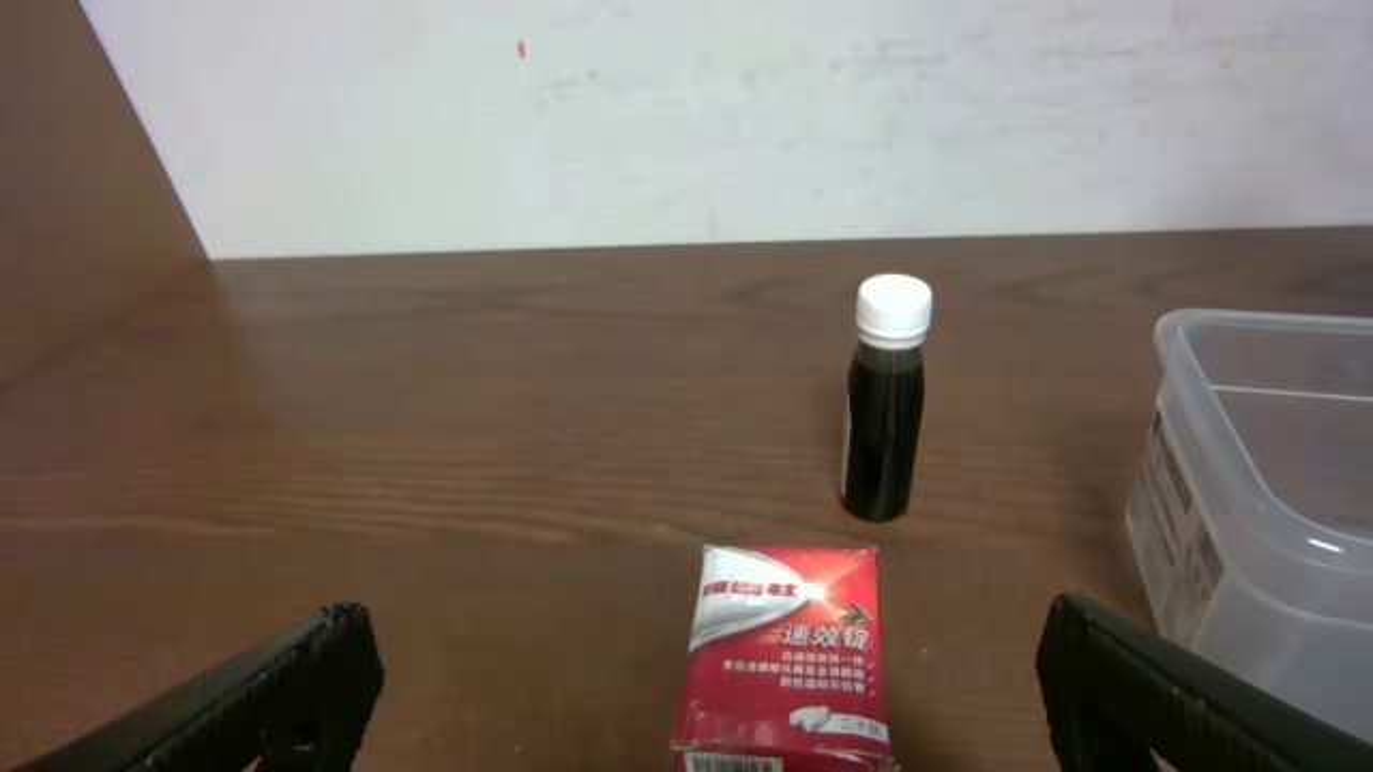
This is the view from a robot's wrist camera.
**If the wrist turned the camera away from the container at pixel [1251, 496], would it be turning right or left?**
Left.

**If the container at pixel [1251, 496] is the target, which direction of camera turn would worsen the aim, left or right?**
Left.

